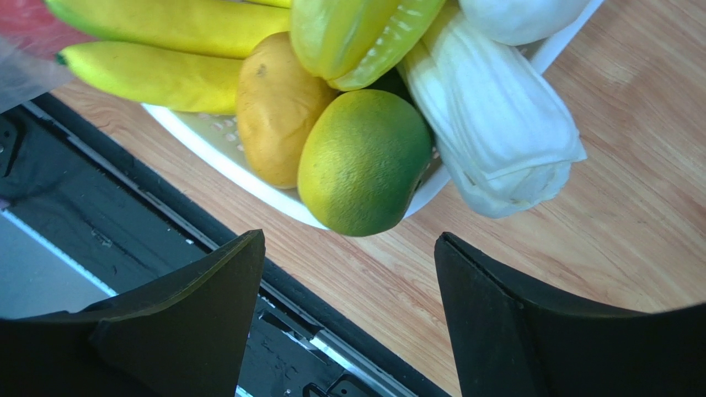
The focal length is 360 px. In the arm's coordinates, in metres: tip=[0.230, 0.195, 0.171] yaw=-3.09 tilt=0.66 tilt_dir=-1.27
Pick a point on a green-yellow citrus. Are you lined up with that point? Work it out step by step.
Green-yellow citrus: at (363, 161)
Spot straight below the gripper: (353, 226)
Gap right in the image ≈ 0.006 m
Gap up in the image ≈ 0.031 m
Image right, in the arm's axes = (cos(yaw), sin(yaw)) = (cos(-3.09), sin(-3.09)) = (-0.999, -0.052)
Image up, in the arm's axes = (-sin(yaw), cos(yaw)) = (0.052, -0.999)
Move = gap right × image right + gap up × image up = 0.006 × (-0.999, -0.052) + 0.031 × (0.052, -0.999) = (-0.004, -0.031) m
Target = tip + move = (0.230, 0.195) + (-0.004, -0.031) = (0.226, 0.164) m
Distance to move = √((-0.004)² + (-0.031)²) = 0.031 m
Lined up (within 0.02 m)? 0.031 ≥ 0.02, so no
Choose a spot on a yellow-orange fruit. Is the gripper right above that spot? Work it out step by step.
Yellow-orange fruit: at (278, 103)
Spot straight below the gripper: (353, 226)
Gap right in the image ≈ -0.044 m
Gap up in the image ≈ 0.056 m
Image right, in the arm's axes = (cos(yaw), sin(yaw)) = (cos(-3.09), sin(-3.09)) = (-0.999, -0.052)
Image up, in the arm's axes = (-sin(yaw), cos(yaw)) = (0.052, -0.999)
Move = gap right × image right + gap up × image up = -0.044 × (-0.999, -0.052) + 0.056 × (0.052, -0.999) = (0.047, -0.054) m
Target = tip + move = (0.230, 0.195) + (0.047, -0.054) = (0.277, 0.141) m
Distance to move = √(0.047² + (-0.054)²) = 0.072 m
Lined up (within 0.02 m)? 0.072 ≥ 0.02, so no
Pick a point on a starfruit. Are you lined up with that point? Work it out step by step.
Starfruit: at (356, 33)
Spot straight below the gripper: (353, 226)
Gap right in the image ≈ 0.000 m
Gap up in the image ≈ 0.085 m
Image right, in the arm's axes = (cos(yaw), sin(yaw)) = (cos(-3.09), sin(-3.09)) = (-0.999, -0.052)
Image up, in the arm's axes = (-sin(yaw), cos(yaw)) = (0.052, -0.999)
Move = gap right × image right + gap up × image up = 0.000 × (-0.999, -0.052) + 0.085 × (0.052, -0.999) = (0.004, -0.085) m
Target = tip + move = (0.230, 0.195) + (0.004, -0.085) = (0.234, 0.110) m
Distance to move = √(0.004² + (-0.085)²) = 0.085 m
Lined up (within 0.02 m)? 0.085 ≥ 0.02, so no
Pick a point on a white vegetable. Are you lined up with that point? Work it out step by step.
White vegetable: at (497, 124)
Spot straight below the gripper: (353, 226)
Gap right in the image ≈ 0.058 m
Gap up in the image ≈ 0.047 m
Image right, in the arm's axes = (cos(yaw), sin(yaw)) = (cos(-3.09), sin(-3.09)) = (-0.999, -0.052)
Image up, in the arm's axes = (-sin(yaw), cos(yaw)) = (0.052, -0.999)
Move = gap right × image right + gap up × image up = 0.058 × (-0.999, -0.052) + 0.047 × (0.052, -0.999) = (-0.055, -0.050) m
Target = tip + move = (0.230, 0.195) + (-0.055, -0.050) = (0.175, 0.145) m
Distance to move = √((-0.055)² + (-0.050)²) = 0.074 m
Lined up (within 0.02 m)? 0.074 ≥ 0.02, so no
